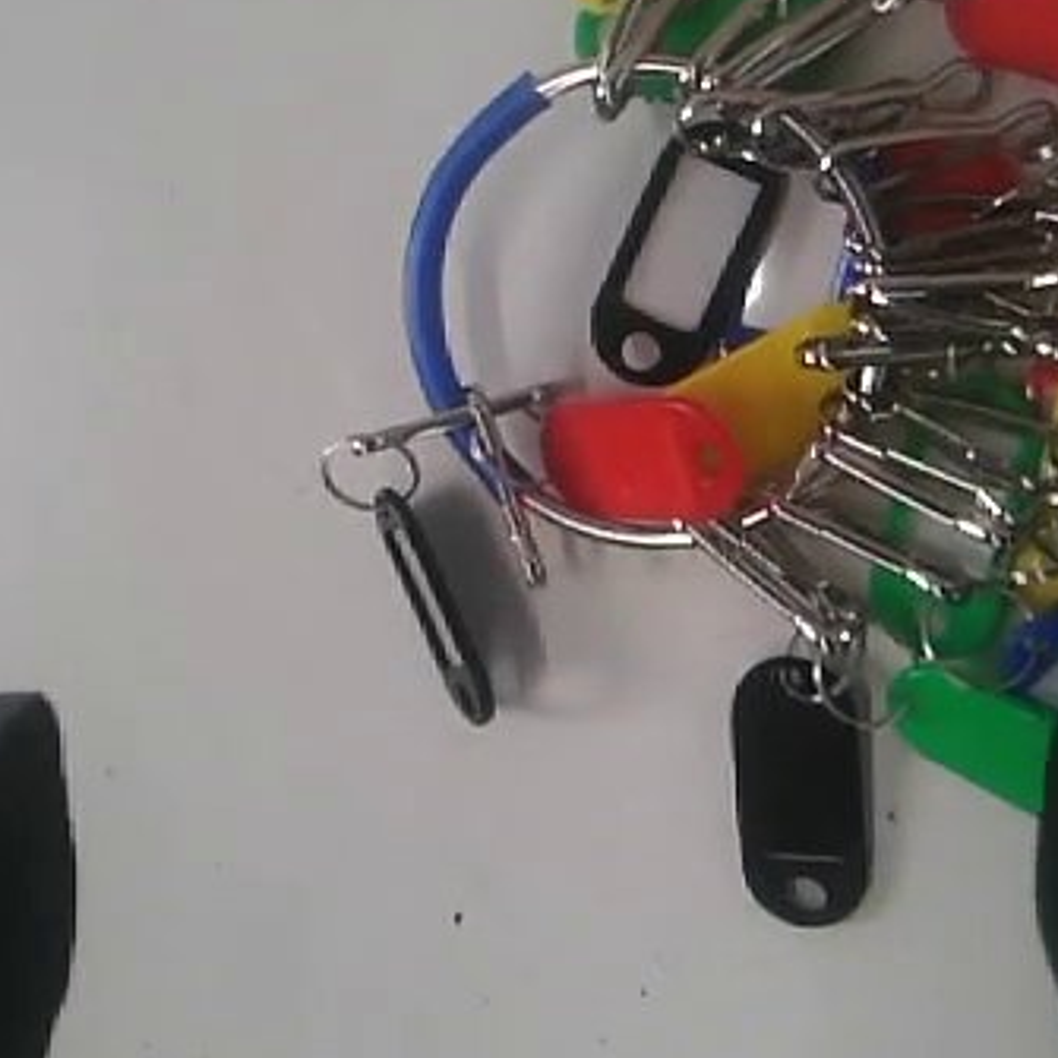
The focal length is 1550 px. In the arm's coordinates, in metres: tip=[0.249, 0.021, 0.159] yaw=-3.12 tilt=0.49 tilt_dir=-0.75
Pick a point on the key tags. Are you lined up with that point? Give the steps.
Key tags: pixel (920, 399)
Spot straight below the gripper: (858, 563)
Error right in the image ≈ 0.010 m
Error up in the image ≈ 0.027 m
Image right, in the arm's axes = (cos(yaw), sin(yaw)) = (cos(-3.12), sin(-3.12)) = (-1.000, -0.022)
Image up, in the arm's axes = (-sin(yaw), cos(yaw)) = (0.022, -1.000)
Move = error right × image right + error up × image up = 0.010 × (-1.000, -0.022) + 0.027 × (0.022, -1.000) = (-0.009, -0.027) m
Goal = tip + move = (0.249, 0.021) + (-0.009, -0.027) = (0.240, -0.006) m
Distance to move = √((-0.009)² + (-0.027)²) = 0.028 m
Lined up (within 0.02 m)? 0.028 ≥ 0.02, so no
